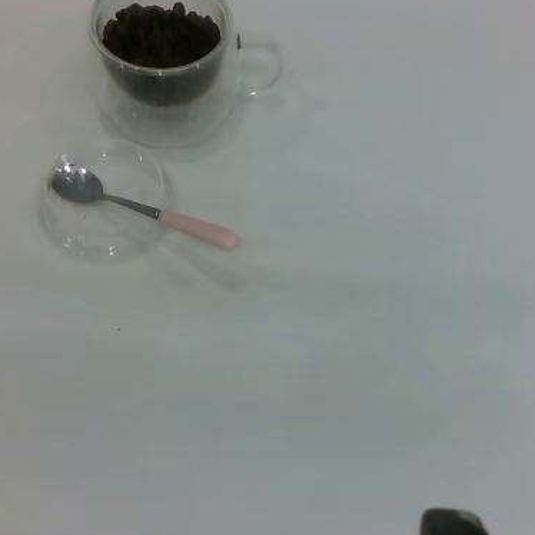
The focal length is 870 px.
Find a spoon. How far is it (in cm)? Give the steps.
Position in the image: (73, 182)
Endpoints: (53, 174), (227, 248)
Size in pixels = sqrt((227 - 53)^2 + (248 - 174)^2) = 189 px
Actual size: about 12.2 cm
Depth = focal length * actual size / size in pixels = 870 * 12.2 / 189 = 56.2 cm
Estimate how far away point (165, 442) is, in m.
0.48
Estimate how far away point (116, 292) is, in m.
0.52
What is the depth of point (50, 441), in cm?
47.5
